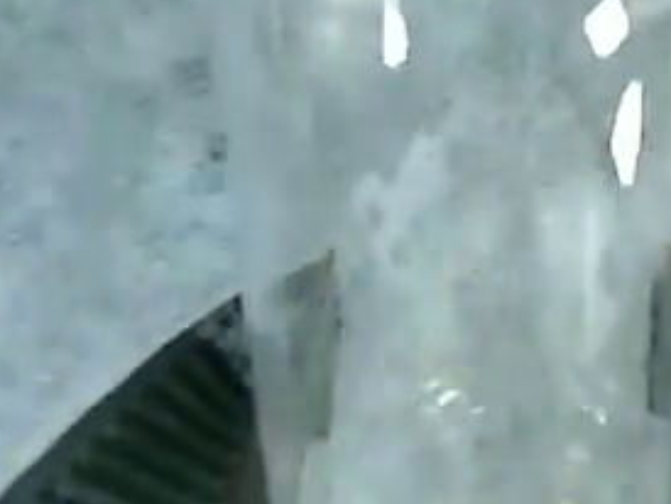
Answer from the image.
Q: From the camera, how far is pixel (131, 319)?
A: Close to 19.1 cm.
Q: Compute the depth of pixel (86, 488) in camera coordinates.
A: 9.9 cm or so.
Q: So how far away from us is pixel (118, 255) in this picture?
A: 18.6 cm, roughly.
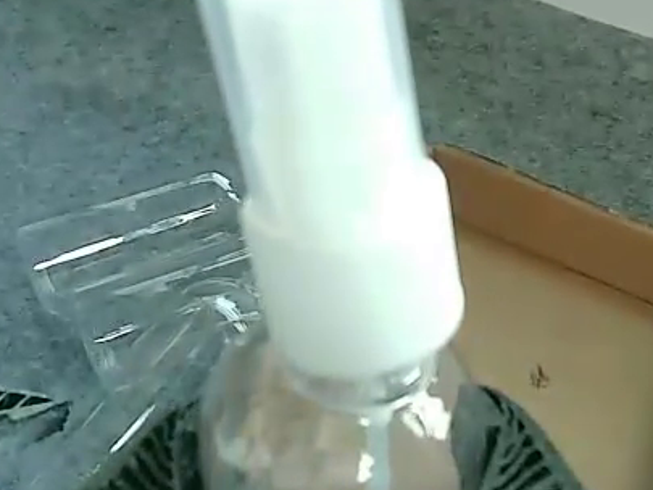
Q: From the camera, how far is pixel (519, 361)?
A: Close to 29.2 cm.
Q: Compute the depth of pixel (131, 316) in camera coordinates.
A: 30.7 cm or so.
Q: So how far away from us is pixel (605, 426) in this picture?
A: 27.6 cm, roughly.
